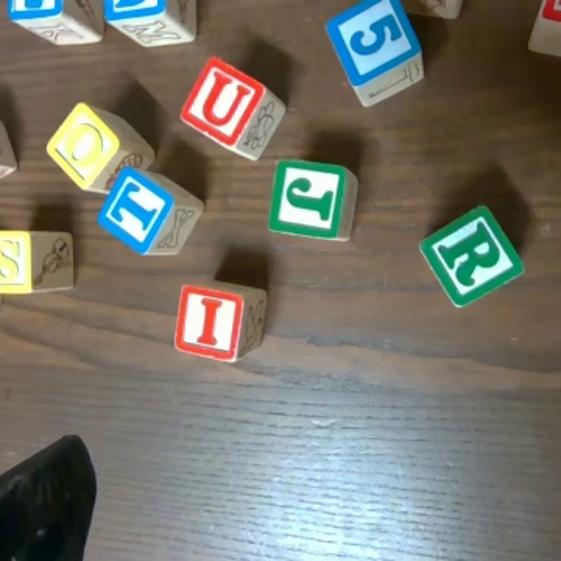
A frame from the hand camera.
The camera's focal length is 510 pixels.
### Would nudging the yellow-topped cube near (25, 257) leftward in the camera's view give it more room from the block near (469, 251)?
Yes

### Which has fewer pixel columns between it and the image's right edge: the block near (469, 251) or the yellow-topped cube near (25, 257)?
The block

